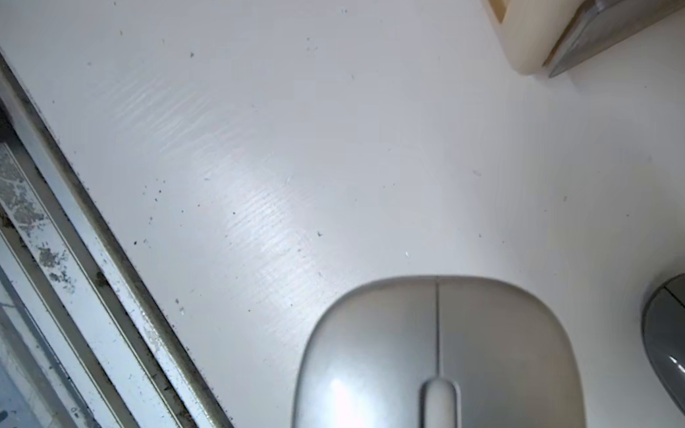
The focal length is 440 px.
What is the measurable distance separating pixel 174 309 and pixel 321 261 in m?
0.087

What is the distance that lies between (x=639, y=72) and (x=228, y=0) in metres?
0.220

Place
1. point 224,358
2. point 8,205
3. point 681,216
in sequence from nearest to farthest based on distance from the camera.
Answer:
point 681,216 → point 224,358 → point 8,205

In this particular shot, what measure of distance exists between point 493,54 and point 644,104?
0.083 m

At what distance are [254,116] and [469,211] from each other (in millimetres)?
125

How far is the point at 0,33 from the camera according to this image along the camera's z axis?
292 mm

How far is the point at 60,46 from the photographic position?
11.20 inches

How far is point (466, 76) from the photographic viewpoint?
0.765ft

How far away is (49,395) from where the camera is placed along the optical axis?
0.916ft

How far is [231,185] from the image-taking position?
0.854 ft

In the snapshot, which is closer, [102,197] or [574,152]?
[574,152]

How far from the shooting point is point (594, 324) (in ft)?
0.700

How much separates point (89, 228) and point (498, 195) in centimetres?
22.5

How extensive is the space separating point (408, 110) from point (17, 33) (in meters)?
0.218

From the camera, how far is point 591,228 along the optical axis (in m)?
0.215

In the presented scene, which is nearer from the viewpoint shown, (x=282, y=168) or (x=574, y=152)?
(x=574, y=152)

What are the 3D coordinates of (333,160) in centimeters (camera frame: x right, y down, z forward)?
(-0.3, -2.6, 24.8)

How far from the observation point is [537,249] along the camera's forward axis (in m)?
0.221

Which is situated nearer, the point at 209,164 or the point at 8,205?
the point at 209,164

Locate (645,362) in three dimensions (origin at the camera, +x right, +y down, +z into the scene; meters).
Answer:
(0.162, 0.074, 0.207)

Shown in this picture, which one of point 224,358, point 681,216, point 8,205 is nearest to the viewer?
point 681,216

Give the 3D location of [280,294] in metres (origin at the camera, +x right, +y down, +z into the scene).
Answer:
(-0.032, 0.042, 0.252)

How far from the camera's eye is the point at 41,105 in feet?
0.937
